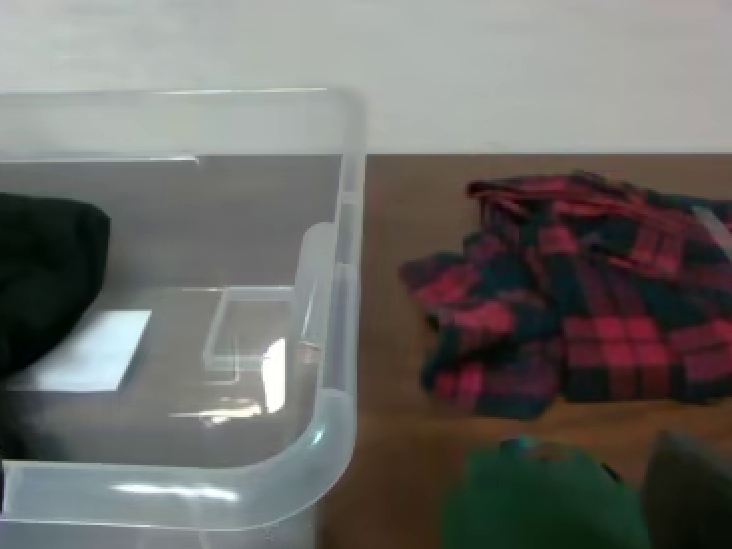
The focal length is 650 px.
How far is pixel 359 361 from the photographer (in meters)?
0.37

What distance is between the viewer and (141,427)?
1.052 ft

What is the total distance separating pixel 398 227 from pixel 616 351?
0.678ft

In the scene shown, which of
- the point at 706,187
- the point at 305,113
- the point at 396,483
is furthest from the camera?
the point at 706,187

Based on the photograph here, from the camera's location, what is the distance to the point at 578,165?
0.58 meters

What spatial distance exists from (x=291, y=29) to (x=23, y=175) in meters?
0.27

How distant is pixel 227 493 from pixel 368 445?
0.19 m

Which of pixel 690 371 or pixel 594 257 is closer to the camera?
pixel 690 371

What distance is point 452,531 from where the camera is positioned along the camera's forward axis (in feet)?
0.90

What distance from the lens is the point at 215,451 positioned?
12.20 inches

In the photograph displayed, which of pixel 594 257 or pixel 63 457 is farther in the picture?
pixel 594 257

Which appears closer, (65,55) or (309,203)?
(309,203)

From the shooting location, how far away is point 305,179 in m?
0.38

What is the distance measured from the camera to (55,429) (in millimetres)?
318

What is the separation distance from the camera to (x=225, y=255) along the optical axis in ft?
1.33

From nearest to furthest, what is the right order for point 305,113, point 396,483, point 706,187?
point 396,483 < point 305,113 < point 706,187

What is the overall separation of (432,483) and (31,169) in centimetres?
29.1

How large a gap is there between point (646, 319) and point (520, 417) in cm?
8.1

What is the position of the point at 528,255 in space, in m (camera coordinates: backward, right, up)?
(-0.393, 0.095, 0.012)

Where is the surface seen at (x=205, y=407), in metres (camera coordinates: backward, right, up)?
(-0.333, -0.083, -0.068)

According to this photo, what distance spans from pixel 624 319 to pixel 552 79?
0.31 m

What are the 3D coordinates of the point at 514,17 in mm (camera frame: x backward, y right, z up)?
(-547, 124, 218)

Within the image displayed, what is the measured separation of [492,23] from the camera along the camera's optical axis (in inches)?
21.62
